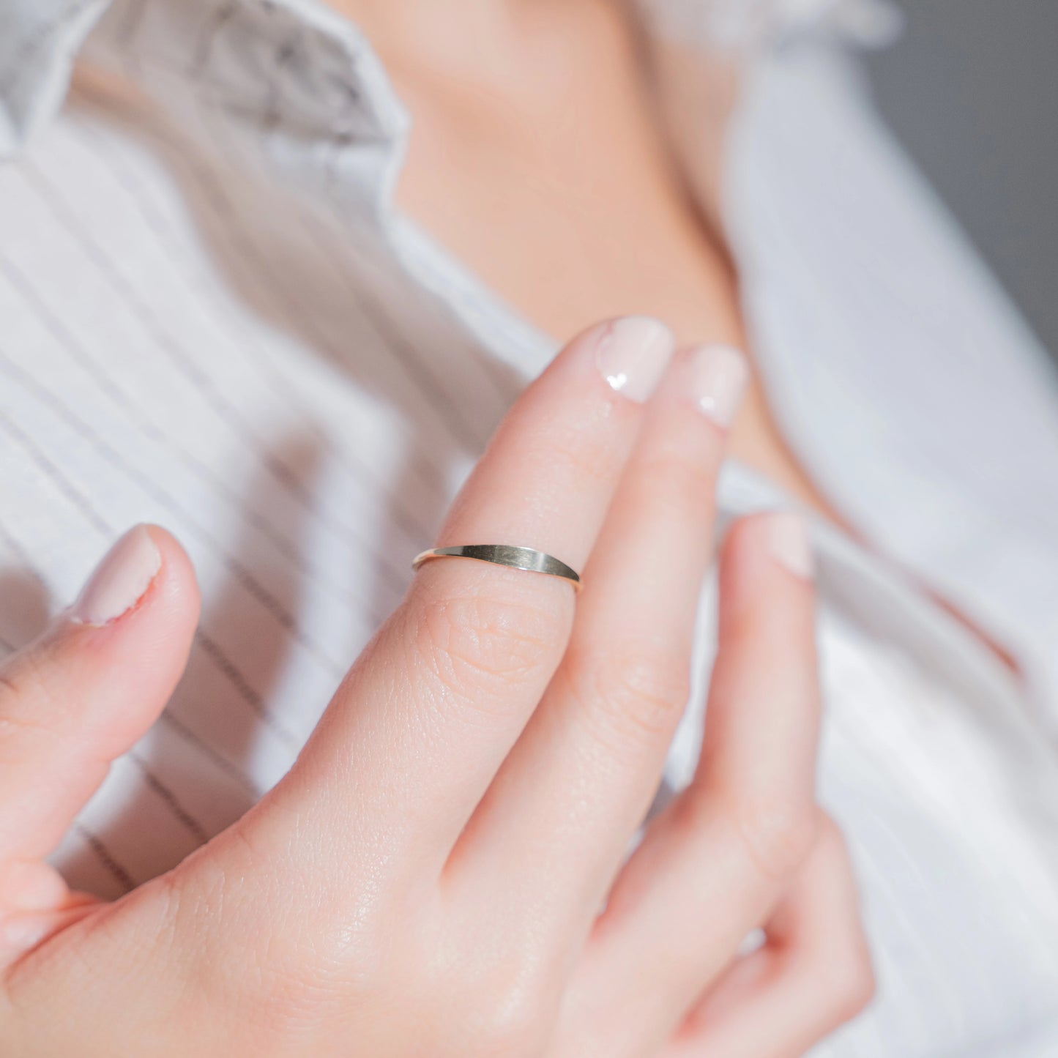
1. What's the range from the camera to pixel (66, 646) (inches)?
Approximately 5.5 in
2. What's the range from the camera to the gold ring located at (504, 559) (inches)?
Approximately 5.9 in
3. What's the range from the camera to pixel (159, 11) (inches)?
Approximately 7.1 in
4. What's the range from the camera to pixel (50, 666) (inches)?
Approximately 5.5 in
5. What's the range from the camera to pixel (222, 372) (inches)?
Approximately 7.6 in
